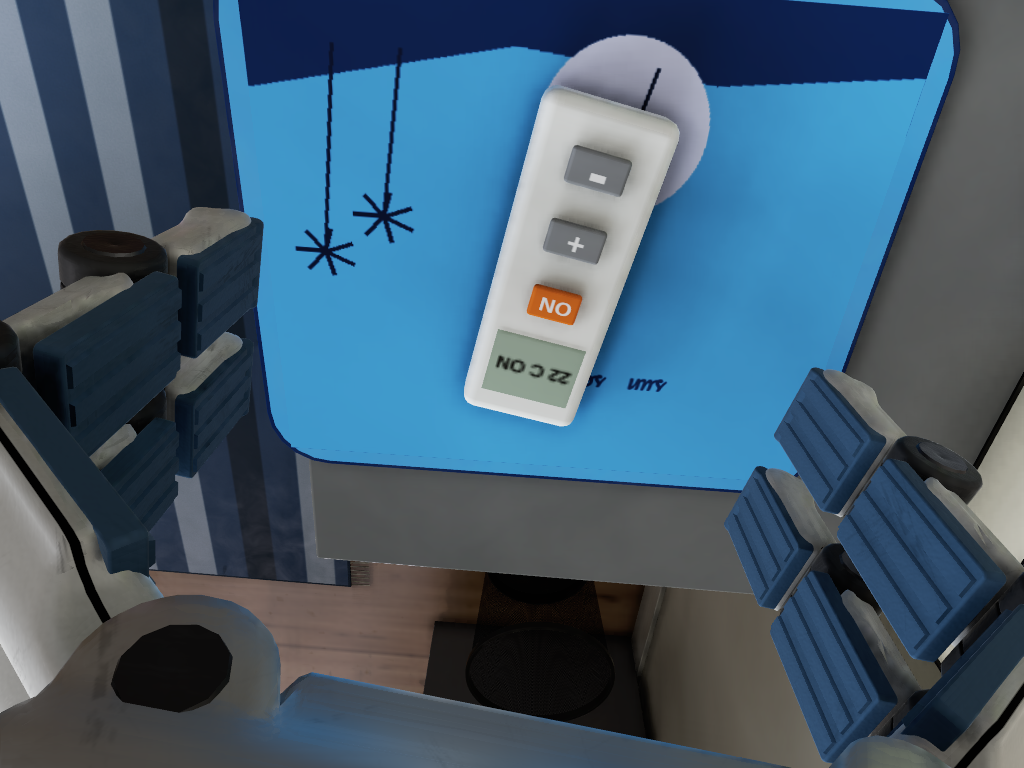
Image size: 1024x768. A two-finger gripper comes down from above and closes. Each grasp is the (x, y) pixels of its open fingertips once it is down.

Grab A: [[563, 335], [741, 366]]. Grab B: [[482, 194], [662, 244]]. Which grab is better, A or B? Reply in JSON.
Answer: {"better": "B", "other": "finger_hits_object"}

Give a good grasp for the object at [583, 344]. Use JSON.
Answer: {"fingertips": [[468, 243], [644, 290]]}

